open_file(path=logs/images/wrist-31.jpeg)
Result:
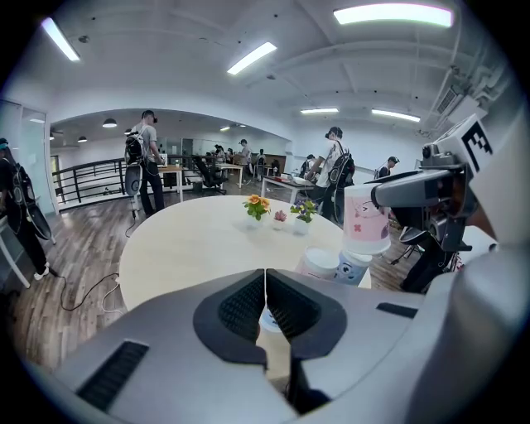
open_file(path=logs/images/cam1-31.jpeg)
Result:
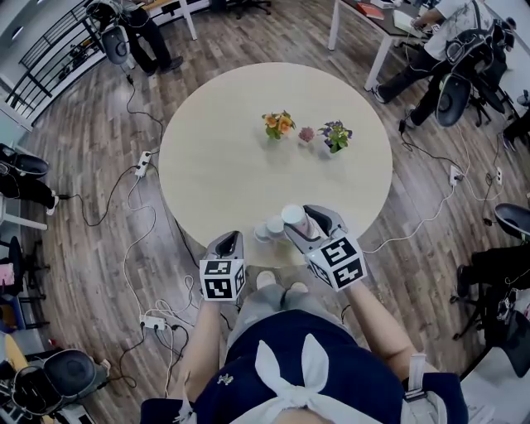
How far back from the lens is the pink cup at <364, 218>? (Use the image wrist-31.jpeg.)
0.13 metres.
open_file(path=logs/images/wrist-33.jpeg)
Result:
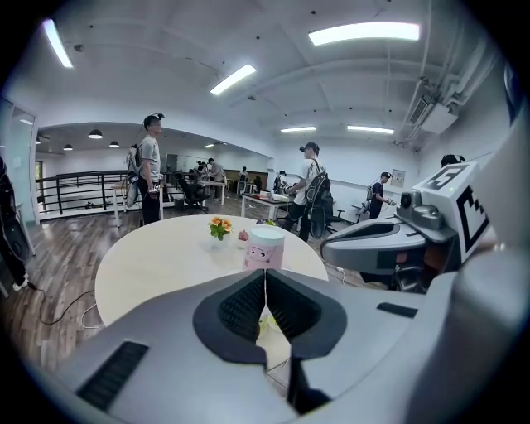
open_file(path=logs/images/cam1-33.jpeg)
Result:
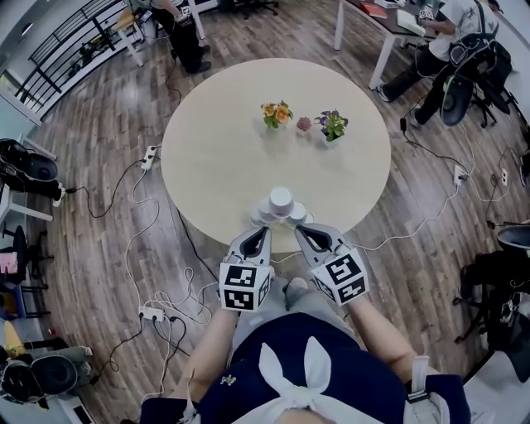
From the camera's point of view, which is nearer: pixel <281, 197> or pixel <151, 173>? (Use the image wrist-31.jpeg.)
Pixel <151, 173> is closest.
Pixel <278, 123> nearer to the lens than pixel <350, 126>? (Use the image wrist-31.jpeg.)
no
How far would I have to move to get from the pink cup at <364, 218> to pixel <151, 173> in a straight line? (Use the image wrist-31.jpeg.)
My estimate is 2.26 metres.
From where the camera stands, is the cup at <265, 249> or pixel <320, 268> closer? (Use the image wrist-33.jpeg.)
That would be the cup at <265, 249>.
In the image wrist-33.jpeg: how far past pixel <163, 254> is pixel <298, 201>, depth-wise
That's about 1.32 metres.
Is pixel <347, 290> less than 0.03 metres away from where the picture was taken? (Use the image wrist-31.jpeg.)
no
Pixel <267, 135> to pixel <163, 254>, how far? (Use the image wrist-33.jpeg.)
~5.73 metres
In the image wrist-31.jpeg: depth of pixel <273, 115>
Estimated at 4.07 metres.
